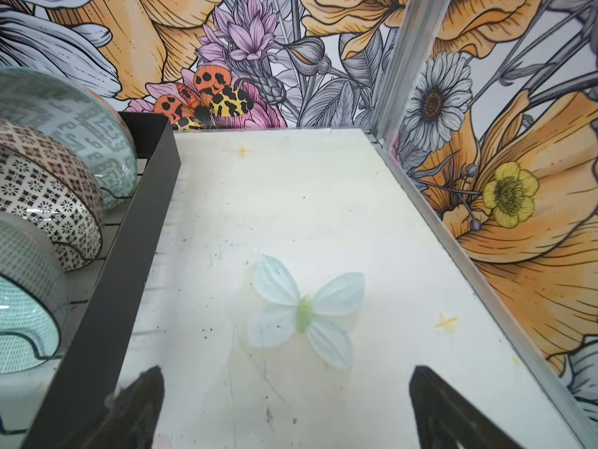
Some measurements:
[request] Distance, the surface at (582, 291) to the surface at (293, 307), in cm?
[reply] About 25 centimetres.
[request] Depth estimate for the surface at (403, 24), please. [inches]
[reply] About 15 inches.
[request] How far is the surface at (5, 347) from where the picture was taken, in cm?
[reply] About 16 centimetres.
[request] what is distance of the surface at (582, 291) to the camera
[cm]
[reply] About 23 centimetres.
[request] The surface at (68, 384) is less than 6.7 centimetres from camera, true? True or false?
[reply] False.
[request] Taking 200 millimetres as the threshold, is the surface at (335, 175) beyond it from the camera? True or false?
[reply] True.
